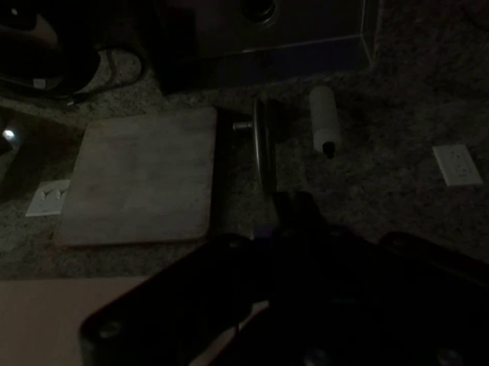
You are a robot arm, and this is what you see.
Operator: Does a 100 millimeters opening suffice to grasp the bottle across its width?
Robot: Yep
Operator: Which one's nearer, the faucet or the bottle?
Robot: The nearer one is the faucet.
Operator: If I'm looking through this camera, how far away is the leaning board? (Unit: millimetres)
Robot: It's roughly 925 millimeters from the lens.
